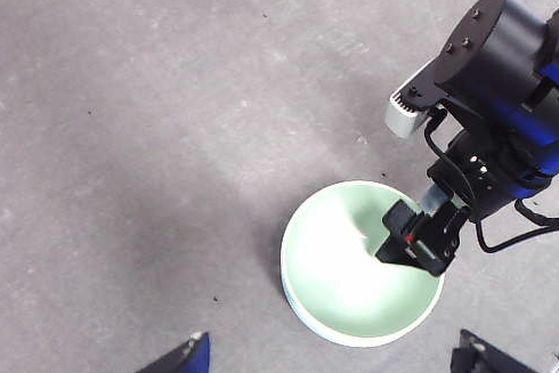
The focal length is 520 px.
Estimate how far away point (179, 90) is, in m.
0.561
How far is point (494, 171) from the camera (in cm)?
34.8
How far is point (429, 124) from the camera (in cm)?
37.9
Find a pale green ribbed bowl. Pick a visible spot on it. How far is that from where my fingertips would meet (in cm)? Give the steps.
Where the fingertips would meet: at (332, 349), depth ≈ 13.3 cm
Pale green ribbed bowl: at (356, 300), depth ≈ 48.0 cm
Ahead = object depth - fingertip depth = 48.0 - 13.3 = 34.7 cm
Right of the fingertips ≈ 2.2 cm
Down from the fingertips ≈ 2.5 cm
Distance = √(ahead² + right² + down²) = √(34.7² + 2.2² + 2.5²) = 34.9 cm
